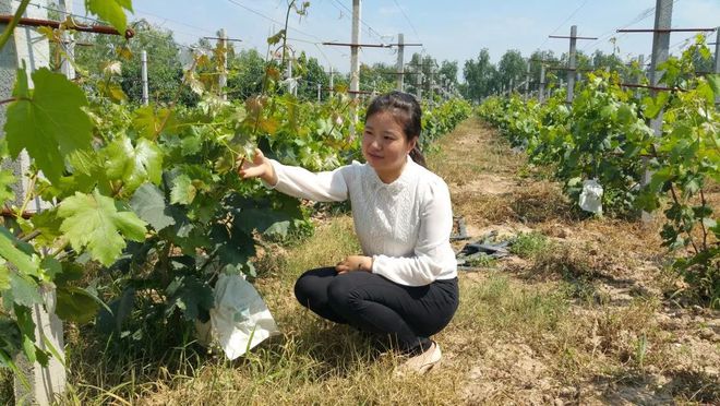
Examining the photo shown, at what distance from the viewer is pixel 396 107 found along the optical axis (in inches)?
102

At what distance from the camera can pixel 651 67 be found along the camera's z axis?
627 cm

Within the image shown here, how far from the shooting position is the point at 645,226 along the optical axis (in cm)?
577

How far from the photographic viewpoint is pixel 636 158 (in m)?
5.73

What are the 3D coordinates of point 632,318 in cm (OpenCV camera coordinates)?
(142, 60, 329)

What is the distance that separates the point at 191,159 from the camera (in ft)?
7.70

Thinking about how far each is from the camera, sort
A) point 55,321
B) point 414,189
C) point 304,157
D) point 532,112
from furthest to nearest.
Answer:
point 532,112 > point 304,157 > point 414,189 > point 55,321

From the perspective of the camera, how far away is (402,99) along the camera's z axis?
2.62 meters

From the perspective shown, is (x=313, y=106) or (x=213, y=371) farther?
(x=313, y=106)

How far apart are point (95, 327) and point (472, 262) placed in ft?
9.28

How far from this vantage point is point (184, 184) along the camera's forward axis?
214 centimetres

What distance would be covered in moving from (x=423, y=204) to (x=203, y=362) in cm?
110

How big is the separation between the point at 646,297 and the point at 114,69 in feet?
10.4

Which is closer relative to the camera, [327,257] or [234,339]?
[234,339]

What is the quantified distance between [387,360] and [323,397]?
0.38 meters

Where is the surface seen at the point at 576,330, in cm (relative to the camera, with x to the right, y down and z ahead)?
(108, 63, 315)

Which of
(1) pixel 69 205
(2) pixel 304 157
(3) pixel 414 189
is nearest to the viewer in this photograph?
(1) pixel 69 205

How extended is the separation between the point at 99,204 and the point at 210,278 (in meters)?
1.15

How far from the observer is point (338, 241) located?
180 inches

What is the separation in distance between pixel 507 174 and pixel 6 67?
28.8 feet

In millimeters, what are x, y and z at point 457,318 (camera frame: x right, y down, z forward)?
(510, 602, 3301)

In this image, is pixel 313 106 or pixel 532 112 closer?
pixel 313 106

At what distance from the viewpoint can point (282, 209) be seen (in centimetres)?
263
